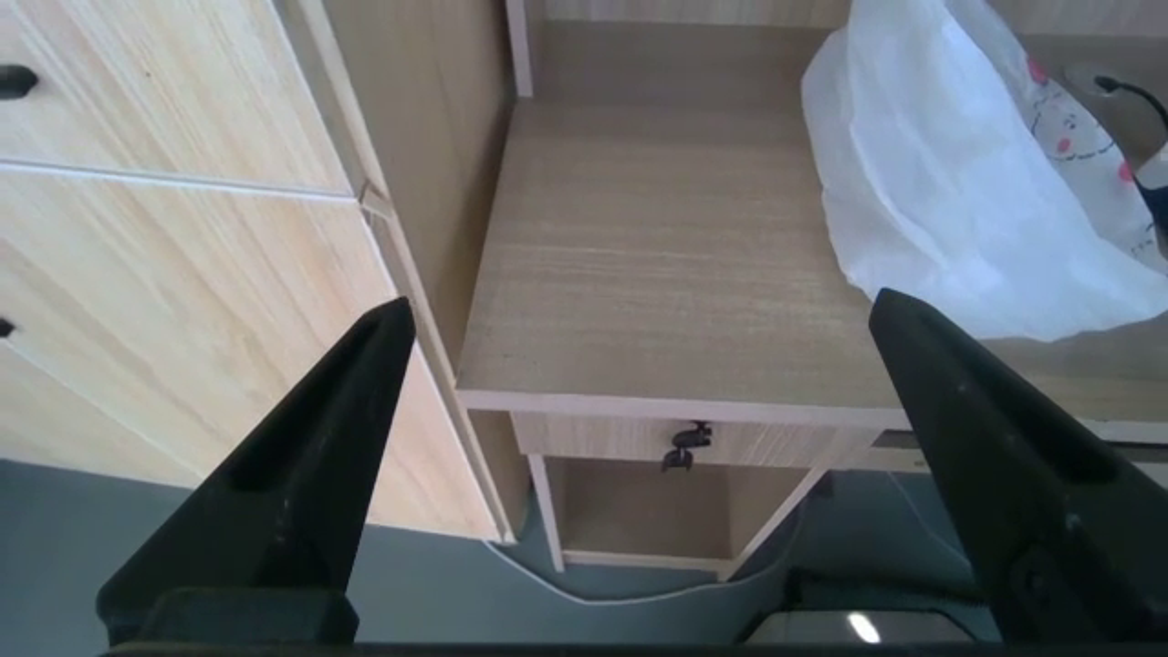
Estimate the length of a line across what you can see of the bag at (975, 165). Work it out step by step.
Real size ≈ 21.4 cm
Edge pixels: (824, 197), (1108, 138)
Size in pixels = √((1108 - 824)² + (197 - 138)²) = 290 px
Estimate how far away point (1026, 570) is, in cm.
8.4
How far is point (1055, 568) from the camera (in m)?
0.078
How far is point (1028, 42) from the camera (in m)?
0.629
